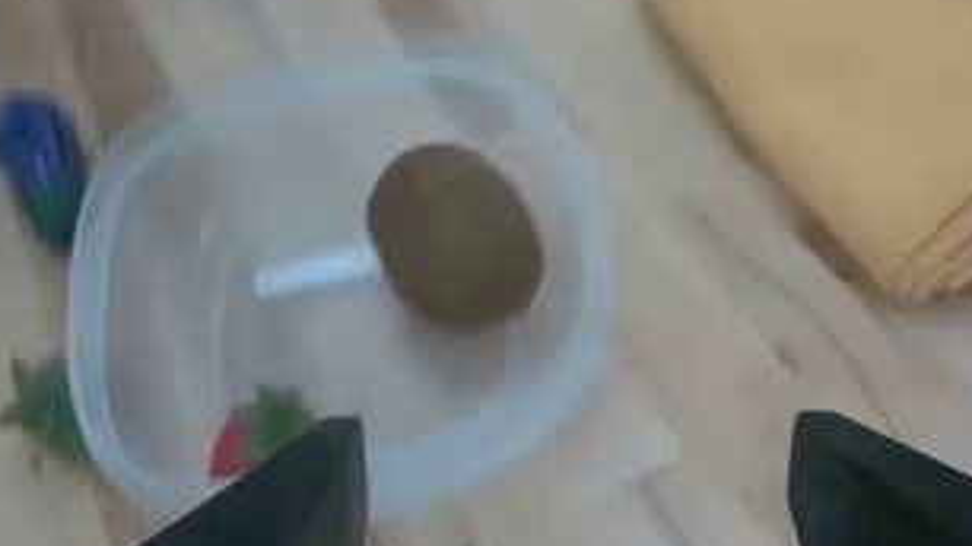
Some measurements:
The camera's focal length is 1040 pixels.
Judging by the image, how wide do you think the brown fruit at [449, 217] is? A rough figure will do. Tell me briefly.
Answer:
My estimate is 5 centimeters.
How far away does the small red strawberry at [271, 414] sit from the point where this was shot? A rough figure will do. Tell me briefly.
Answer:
The camera is 33 centimeters from the small red strawberry at [271, 414].
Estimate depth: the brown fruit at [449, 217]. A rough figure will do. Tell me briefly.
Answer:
Roughly 32 centimeters.
